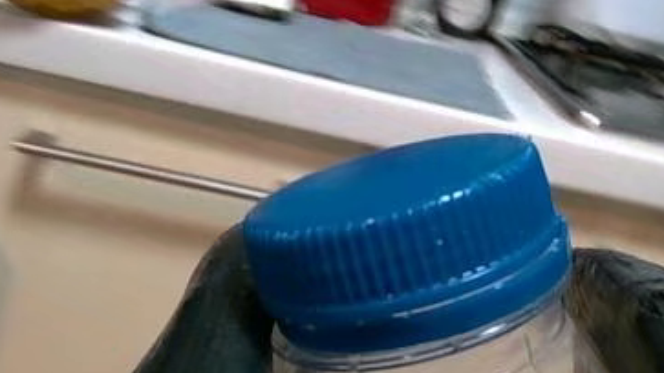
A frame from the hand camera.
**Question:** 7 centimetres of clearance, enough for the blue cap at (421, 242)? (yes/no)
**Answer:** Yes.

